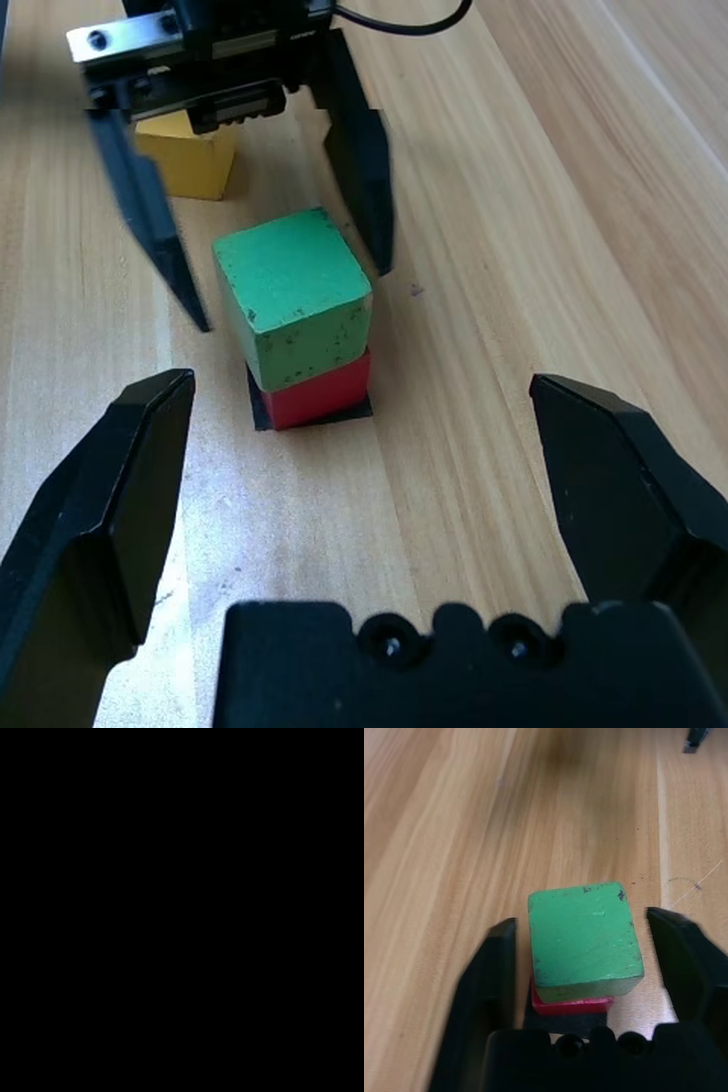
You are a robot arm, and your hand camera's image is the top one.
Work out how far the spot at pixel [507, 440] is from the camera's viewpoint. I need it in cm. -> It's 24.8 cm away.
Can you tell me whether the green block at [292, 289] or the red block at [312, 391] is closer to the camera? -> The green block is closest.
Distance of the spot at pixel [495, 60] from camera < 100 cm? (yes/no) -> Yes
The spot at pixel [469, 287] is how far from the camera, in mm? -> About 290 mm from the camera.
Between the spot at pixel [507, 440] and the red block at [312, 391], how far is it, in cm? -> Just about 8.2 cm.
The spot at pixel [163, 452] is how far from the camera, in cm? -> Approximately 10.3 cm.
